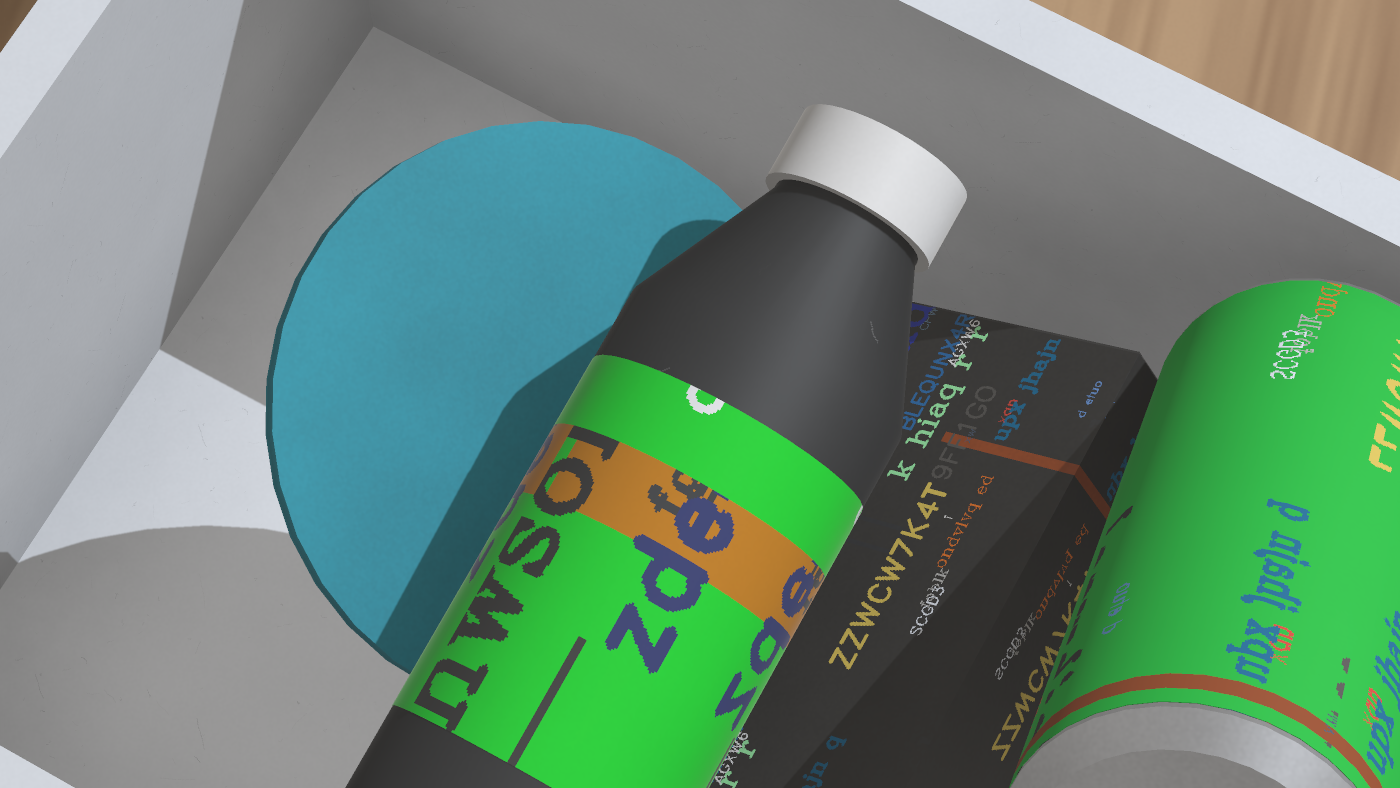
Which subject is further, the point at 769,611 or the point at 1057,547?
the point at 1057,547

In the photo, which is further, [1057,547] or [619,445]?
[1057,547]

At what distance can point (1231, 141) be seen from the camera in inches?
19.58

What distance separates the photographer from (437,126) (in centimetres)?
62.6

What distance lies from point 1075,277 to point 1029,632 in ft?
0.290

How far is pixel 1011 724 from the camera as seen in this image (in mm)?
503

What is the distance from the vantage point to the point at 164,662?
1.919ft

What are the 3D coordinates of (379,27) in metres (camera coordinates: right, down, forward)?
(-0.067, -0.076, 0.632)

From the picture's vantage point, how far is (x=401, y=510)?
490 mm

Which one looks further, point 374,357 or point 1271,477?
point 374,357

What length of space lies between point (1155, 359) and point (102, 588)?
0.208 m

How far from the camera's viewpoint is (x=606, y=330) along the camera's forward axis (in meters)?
0.507

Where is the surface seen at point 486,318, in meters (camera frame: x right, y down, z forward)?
(-0.035, -0.012, 0.498)

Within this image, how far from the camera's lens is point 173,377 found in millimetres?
606

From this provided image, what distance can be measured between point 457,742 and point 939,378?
0.404 feet

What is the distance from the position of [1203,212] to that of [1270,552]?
0.105 m

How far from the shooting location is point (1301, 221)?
501 millimetres
